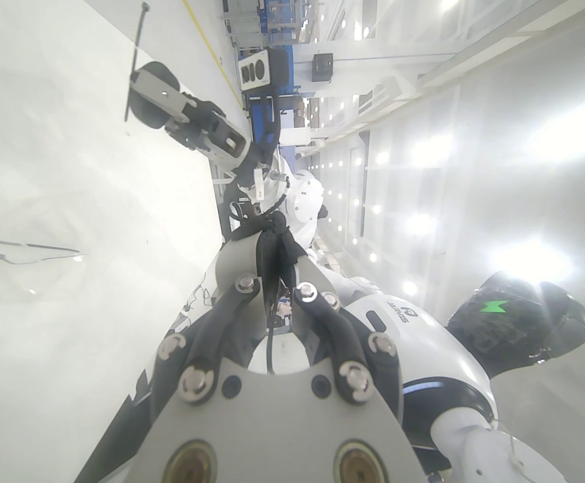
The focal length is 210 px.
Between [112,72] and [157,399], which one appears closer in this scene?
[157,399]

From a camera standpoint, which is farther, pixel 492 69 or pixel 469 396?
pixel 492 69

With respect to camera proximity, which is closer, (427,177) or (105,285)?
(105,285)

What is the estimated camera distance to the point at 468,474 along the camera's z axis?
294mm

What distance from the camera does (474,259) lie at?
3.872m

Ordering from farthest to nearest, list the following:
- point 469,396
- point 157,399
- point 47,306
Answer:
1. point 469,396
2. point 47,306
3. point 157,399

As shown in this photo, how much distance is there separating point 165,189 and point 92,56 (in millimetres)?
246

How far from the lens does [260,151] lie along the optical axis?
0.919ft

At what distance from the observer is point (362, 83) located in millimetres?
4666

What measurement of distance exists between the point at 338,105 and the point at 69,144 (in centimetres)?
696.7

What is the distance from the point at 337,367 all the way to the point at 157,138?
0.593 m

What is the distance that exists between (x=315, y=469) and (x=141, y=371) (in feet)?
1.524

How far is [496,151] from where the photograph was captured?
136.37 inches

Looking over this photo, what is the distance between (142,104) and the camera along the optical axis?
0.637ft

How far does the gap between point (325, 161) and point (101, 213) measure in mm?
7079

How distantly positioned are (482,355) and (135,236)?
764 mm

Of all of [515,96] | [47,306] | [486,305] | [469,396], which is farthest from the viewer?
[515,96]

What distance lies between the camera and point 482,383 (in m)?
0.410

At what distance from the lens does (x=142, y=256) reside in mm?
397

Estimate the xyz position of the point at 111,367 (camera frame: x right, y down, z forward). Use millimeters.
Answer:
(-278, 192, 307)

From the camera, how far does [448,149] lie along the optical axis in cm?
405.6

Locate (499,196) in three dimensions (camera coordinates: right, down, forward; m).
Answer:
(3.277, -0.721, 3.477)

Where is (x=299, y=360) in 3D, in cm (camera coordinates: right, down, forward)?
(1.3, 25.5, 45.3)
